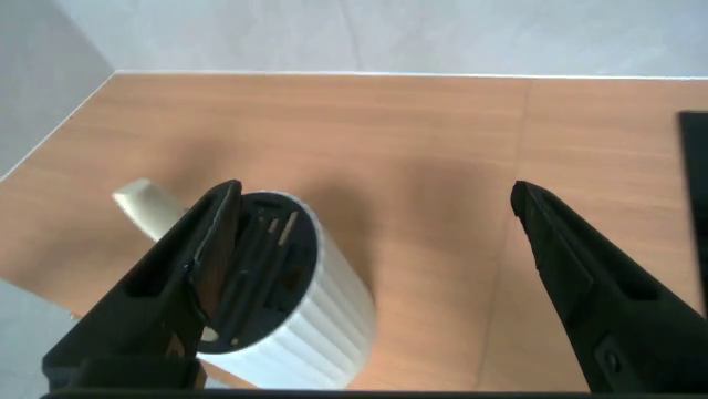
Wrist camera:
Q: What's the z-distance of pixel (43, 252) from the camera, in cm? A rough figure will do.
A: 71 cm.
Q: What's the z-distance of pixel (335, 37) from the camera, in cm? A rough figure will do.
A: 71 cm.
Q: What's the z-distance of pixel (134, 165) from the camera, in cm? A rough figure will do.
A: 81 cm.
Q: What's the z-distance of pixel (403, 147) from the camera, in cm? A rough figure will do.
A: 62 cm.
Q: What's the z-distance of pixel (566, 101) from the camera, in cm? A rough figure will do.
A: 59 cm.
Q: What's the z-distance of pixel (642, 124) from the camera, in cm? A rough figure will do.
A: 53 cm.
